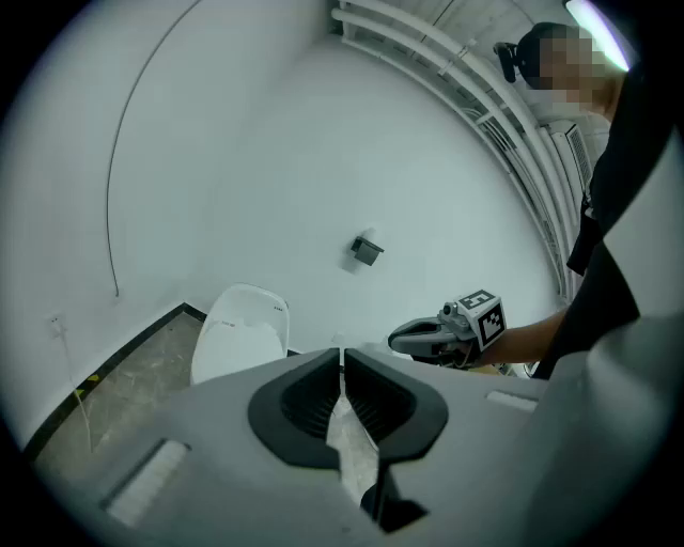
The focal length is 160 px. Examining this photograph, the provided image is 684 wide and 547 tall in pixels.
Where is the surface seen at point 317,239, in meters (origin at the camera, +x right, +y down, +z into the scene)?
(-0.155, -0.211, 1.056)

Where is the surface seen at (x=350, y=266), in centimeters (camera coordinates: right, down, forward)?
(6.2, -3.4, 112.9)

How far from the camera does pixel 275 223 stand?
3.241 ft

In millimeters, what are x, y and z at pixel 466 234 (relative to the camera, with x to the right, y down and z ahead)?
(1126, -332, 1216)

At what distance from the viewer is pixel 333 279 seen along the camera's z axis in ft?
3.72

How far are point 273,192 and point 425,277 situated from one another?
131.0cm

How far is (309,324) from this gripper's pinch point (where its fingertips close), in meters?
1.16

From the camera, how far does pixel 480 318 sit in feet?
0.65

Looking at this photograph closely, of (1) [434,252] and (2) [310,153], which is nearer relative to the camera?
(2) [310,153]

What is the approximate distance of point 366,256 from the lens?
1.03 m

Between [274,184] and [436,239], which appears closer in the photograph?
[274,184]

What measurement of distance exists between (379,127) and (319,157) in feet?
1.68

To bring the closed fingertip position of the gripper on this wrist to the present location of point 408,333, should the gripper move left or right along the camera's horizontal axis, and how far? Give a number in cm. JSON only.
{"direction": "right", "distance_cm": 10.9}

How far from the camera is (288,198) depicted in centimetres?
96.2

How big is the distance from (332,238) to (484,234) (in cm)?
148.1

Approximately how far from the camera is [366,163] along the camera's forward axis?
3.192 ft

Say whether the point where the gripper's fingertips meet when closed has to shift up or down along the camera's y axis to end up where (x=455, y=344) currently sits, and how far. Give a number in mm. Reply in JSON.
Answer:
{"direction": "down", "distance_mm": 64}

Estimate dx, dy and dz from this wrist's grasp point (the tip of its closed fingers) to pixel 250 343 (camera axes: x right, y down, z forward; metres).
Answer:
(-0.427, 0.282, 0.543)

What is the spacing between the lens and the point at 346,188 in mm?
1000

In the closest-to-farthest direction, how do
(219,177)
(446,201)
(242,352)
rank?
(242,352)
(219,177)
(446,201)

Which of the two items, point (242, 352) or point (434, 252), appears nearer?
point (242, 352)

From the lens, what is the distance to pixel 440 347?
219 mm

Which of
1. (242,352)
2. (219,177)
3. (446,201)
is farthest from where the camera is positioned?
(446,201)

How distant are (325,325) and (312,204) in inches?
34.76

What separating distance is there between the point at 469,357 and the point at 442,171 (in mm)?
1417

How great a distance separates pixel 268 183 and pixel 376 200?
0.73 metres

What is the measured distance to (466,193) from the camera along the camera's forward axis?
1128mm
